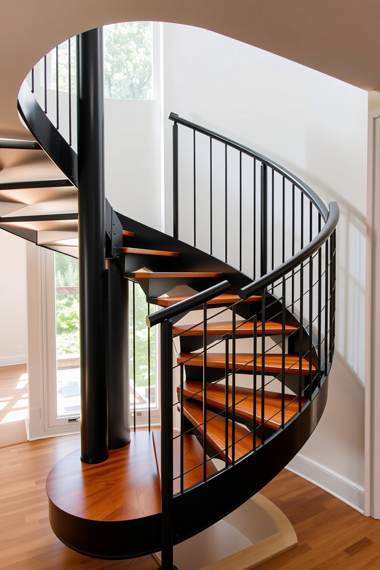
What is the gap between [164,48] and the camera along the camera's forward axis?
13.8ft

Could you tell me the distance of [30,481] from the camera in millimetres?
3059

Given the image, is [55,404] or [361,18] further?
[55,404]

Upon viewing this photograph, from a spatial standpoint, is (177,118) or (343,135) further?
(177,118)

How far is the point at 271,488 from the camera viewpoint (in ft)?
9.60

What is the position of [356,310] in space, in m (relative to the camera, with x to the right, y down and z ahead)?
(1.14, 0.17, 2.69)

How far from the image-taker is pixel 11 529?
2455 mm

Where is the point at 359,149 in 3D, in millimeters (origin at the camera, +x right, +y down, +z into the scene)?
(1129, -904, 2635)

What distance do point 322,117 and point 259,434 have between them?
224 centimetres

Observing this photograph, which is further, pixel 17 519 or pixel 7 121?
pixel 17 519

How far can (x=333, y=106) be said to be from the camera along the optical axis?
280 centimetres

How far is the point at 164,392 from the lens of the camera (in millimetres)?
1679

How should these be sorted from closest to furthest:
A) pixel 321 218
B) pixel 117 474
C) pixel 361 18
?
pixel 361 18
pixel 117 474
pixel 321 218

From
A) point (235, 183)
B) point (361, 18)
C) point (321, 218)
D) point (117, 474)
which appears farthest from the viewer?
point (235, 183)

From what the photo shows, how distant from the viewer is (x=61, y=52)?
4.17 metres

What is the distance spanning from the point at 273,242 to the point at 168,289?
896 mm

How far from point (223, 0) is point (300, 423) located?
1.90 meters

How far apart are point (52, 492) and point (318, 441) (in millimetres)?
1915

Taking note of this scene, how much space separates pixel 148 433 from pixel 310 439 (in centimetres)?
125

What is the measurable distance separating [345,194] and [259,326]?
1138 millimetres

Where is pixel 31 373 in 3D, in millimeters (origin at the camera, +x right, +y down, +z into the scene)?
(-1555, 868, 3873)

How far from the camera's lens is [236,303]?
1698 mm

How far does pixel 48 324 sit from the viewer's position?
3955 millimetres
